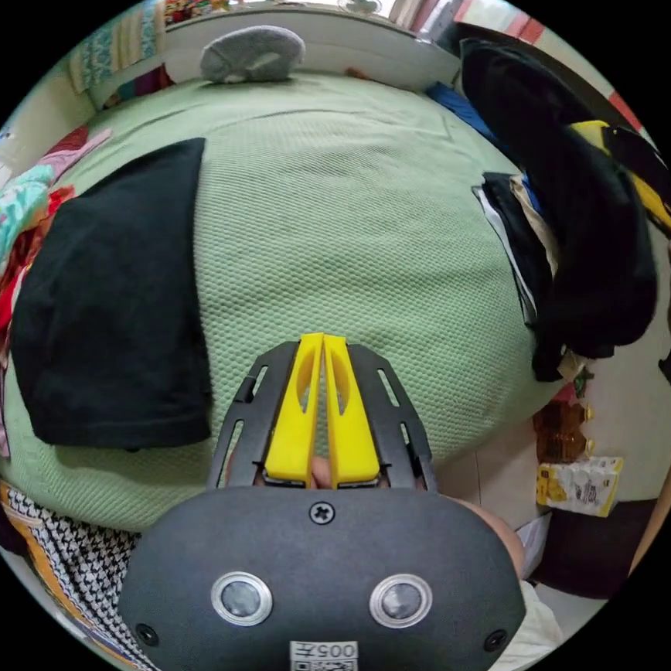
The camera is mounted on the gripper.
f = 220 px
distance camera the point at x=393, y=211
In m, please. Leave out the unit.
0.248
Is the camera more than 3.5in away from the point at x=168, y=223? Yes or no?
Yes.
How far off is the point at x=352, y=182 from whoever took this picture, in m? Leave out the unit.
0.250
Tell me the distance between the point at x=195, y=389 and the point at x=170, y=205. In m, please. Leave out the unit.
0.179
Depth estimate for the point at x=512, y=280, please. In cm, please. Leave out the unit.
26.5
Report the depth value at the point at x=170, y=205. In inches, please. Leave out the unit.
5.9
